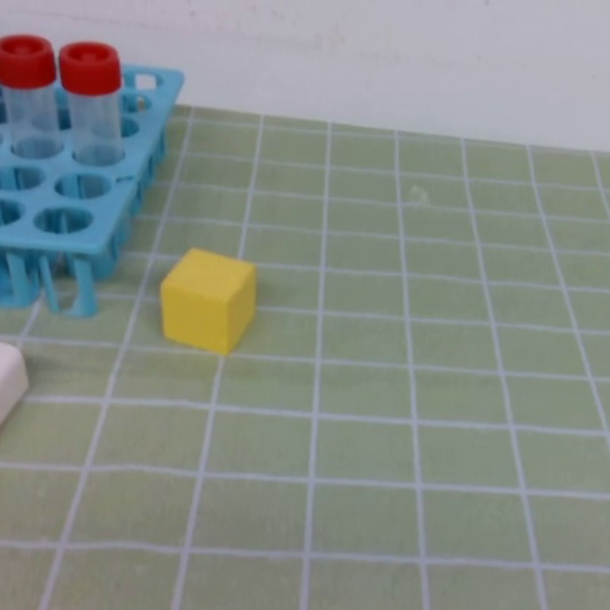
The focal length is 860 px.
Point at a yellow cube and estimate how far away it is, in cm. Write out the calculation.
Position in the image: (208, 290)
Endpoints: (161, 288), (252, 313)
Span in pixels = √((252 - 161)² + (313 - 288)²) = 94 px
Actual span ≈ 5.2 cm
Depth = focal length × actual span / span in pixels = 860 × 5.2 / 94 = 47.6 cm
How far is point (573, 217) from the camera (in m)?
0.621
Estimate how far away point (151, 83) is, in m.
0.598
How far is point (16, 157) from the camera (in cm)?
48.3
